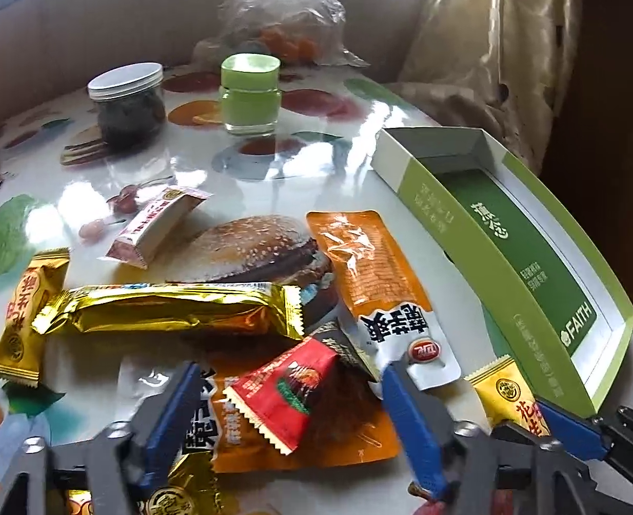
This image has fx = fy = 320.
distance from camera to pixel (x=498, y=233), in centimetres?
22.8
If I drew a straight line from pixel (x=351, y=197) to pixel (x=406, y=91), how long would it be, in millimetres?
492
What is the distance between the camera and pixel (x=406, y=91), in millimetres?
573
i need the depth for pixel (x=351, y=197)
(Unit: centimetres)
22.2
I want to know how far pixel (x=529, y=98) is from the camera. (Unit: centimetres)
47.5
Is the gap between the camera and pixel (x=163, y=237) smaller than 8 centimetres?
No.
